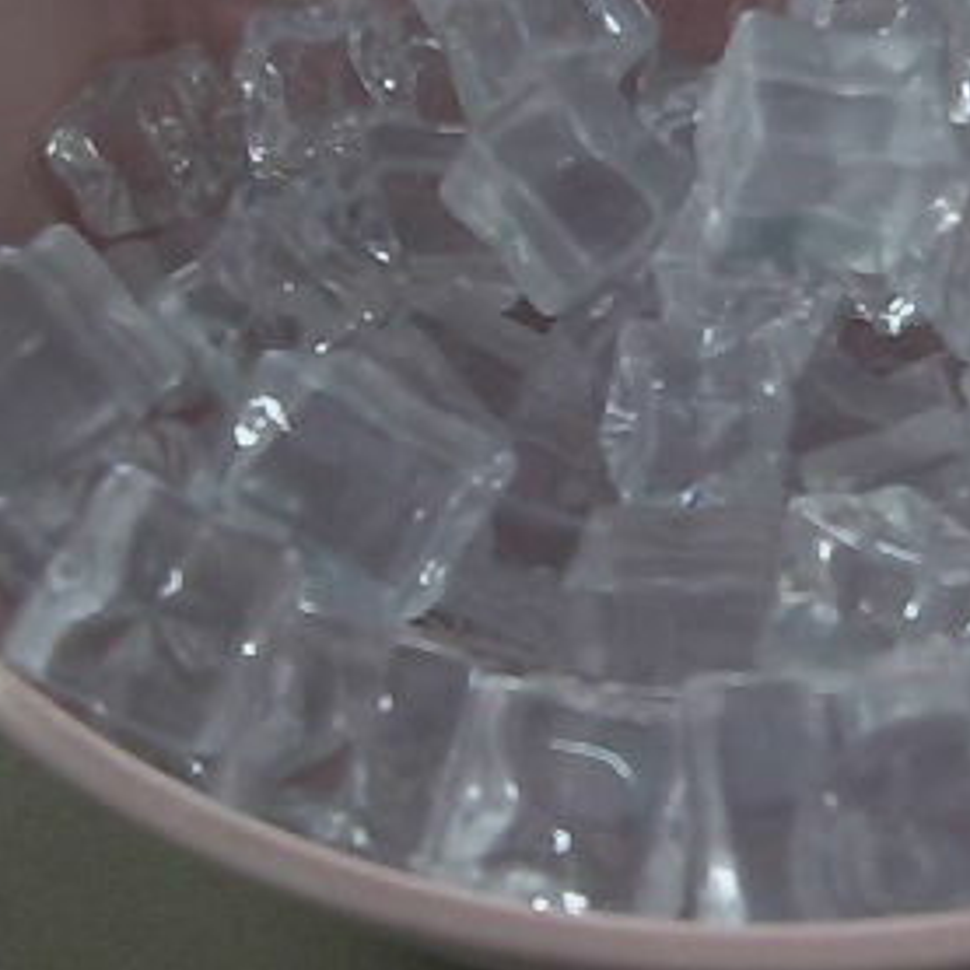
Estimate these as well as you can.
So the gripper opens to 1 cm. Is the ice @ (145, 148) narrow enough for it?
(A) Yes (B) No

(B)

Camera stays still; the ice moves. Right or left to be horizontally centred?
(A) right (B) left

(A)

